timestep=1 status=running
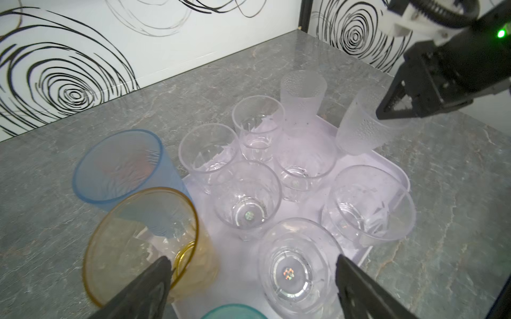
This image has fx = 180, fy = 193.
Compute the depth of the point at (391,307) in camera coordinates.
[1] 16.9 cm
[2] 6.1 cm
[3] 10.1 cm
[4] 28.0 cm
2
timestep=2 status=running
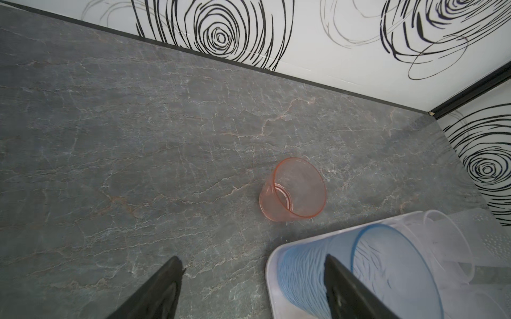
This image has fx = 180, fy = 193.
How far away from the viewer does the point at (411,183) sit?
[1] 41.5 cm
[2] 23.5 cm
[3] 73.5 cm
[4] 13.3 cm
1
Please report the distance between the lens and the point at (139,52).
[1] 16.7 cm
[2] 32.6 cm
2
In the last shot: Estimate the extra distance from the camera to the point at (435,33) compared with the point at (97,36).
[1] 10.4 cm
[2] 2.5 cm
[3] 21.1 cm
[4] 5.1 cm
1
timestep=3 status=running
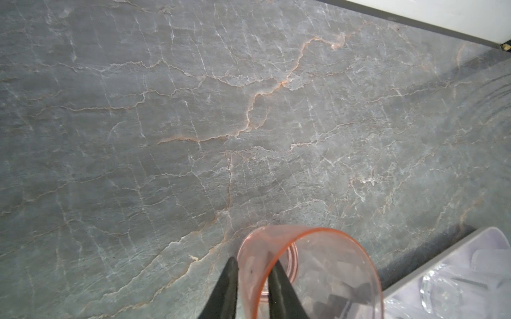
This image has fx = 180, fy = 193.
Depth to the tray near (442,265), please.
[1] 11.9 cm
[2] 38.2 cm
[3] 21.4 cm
3
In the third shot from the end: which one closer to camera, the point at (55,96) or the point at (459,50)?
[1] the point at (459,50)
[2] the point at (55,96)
1
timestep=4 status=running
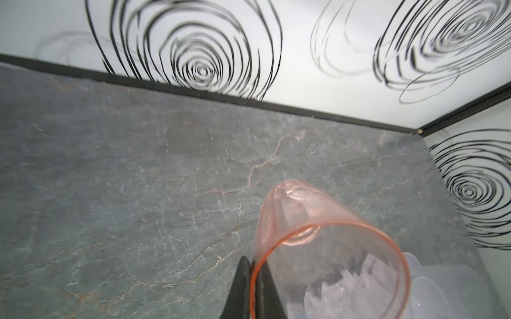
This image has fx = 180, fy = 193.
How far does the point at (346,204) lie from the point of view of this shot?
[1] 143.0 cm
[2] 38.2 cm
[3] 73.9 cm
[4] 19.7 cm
2
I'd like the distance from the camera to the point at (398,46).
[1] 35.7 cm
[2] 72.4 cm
1
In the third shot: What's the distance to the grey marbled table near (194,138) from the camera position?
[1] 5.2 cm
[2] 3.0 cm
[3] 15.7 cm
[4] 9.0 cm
3
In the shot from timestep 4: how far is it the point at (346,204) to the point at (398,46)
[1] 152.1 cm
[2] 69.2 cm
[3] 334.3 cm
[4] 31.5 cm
4
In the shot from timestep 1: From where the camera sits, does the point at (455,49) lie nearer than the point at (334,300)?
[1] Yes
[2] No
1
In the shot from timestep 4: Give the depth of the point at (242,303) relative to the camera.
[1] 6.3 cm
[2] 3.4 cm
1
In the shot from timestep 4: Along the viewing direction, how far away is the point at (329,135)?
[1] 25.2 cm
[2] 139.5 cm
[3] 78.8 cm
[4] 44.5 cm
4
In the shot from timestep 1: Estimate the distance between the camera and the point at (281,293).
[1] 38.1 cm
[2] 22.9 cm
2
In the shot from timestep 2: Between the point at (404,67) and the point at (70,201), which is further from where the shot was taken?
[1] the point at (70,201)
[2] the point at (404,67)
2
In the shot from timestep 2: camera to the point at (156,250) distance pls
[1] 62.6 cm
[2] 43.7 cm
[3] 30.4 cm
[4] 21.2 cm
4
